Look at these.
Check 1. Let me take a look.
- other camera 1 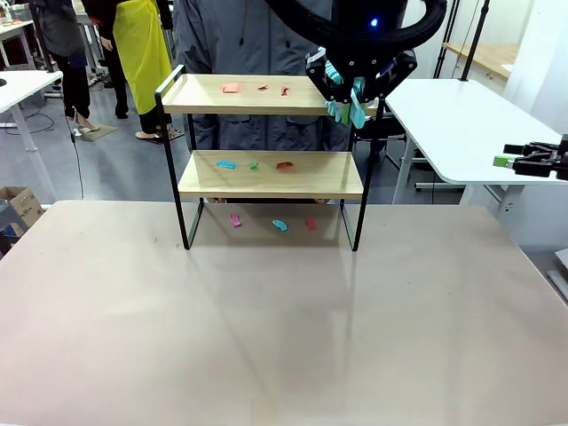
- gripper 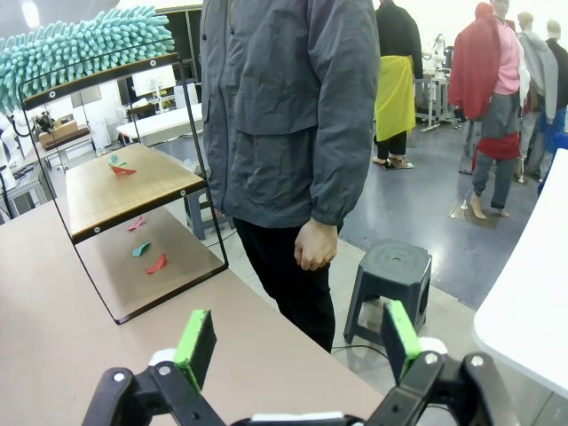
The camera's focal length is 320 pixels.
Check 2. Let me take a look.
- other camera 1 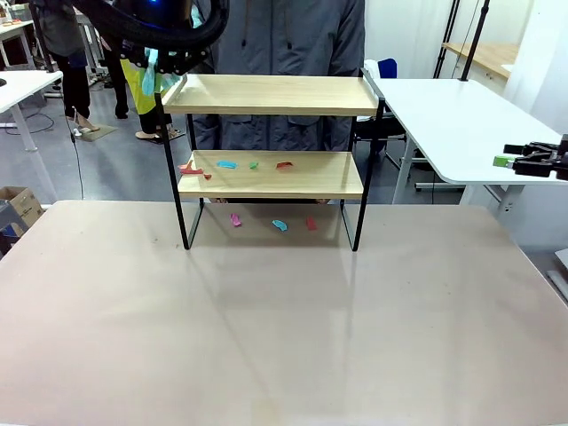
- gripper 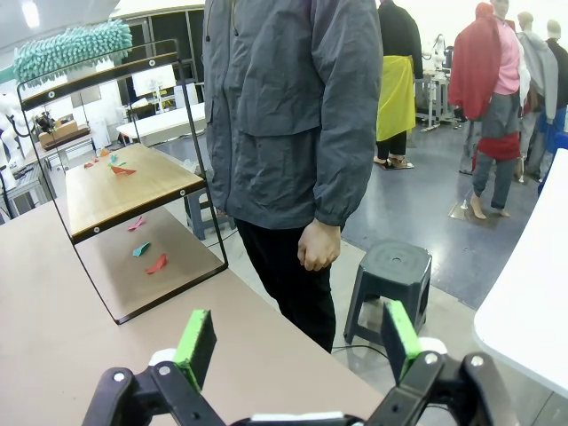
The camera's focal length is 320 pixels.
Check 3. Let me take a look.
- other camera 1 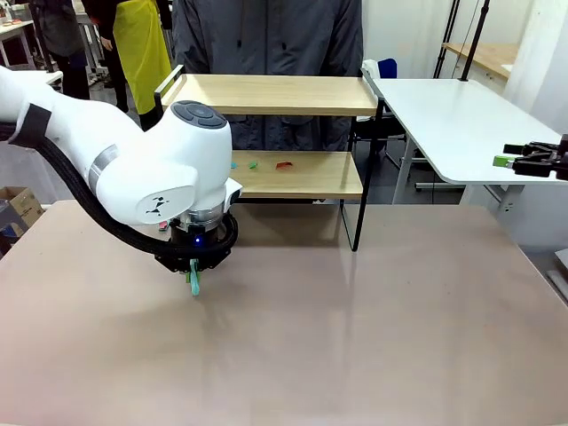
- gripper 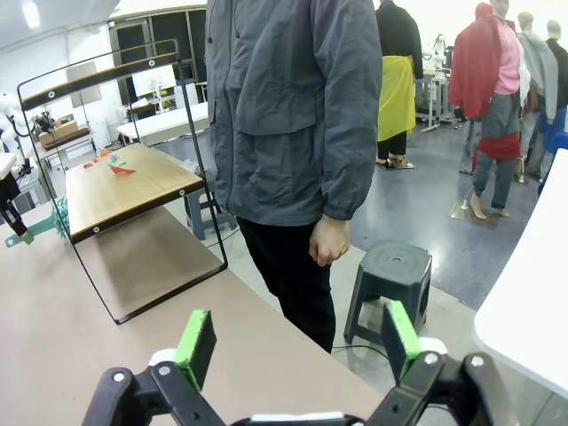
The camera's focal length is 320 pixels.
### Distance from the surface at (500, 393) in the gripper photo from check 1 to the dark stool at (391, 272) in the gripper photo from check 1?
112.0 cm

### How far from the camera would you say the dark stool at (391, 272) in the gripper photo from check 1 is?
113.0 cm

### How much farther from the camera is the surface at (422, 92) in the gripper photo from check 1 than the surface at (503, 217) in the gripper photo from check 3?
208.7 cm

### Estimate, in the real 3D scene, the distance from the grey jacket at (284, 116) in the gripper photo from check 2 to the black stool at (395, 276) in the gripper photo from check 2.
79.2 cm

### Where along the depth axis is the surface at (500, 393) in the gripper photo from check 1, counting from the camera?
6.8 cm

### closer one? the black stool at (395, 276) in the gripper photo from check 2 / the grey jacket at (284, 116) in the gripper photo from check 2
the grey jacket

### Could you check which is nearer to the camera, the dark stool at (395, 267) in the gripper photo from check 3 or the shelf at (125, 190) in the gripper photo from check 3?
the shelf

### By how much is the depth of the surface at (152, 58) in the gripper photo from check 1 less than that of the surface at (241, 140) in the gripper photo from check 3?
27.9 cm

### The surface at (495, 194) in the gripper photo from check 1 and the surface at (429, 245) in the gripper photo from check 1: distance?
69.7 cm

